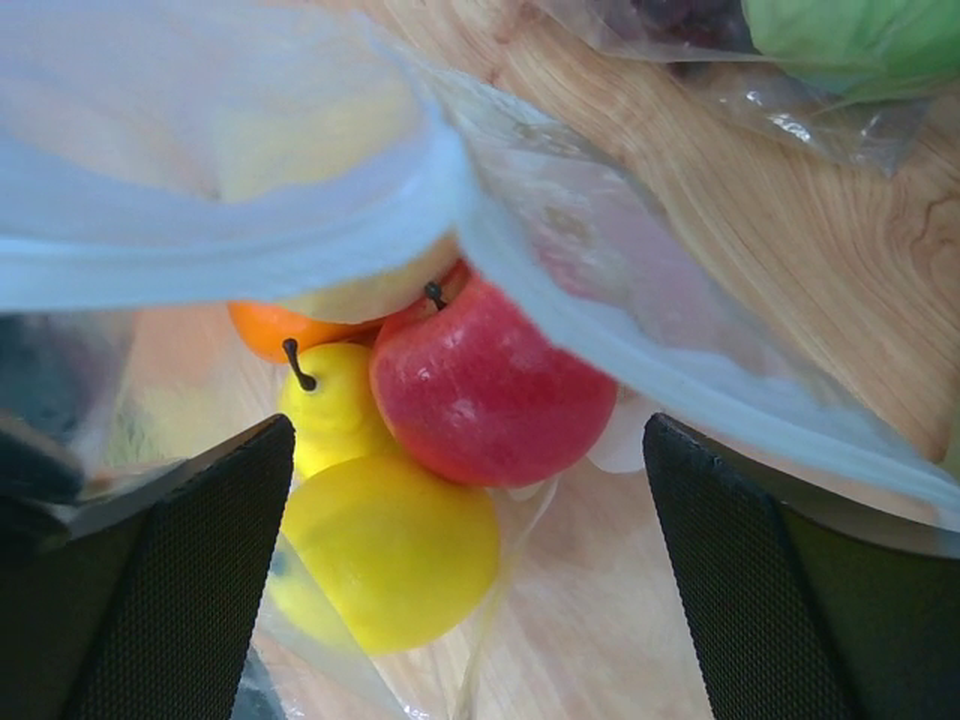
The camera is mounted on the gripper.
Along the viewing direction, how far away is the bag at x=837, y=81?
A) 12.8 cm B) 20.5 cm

B)

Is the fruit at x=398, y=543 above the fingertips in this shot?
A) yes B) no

B)

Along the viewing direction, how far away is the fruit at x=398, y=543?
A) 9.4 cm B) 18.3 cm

B)

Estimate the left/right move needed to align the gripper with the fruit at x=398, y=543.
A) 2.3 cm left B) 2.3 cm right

A)

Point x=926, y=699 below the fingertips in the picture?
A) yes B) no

A)

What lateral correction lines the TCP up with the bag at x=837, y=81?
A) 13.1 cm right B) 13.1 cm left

A)

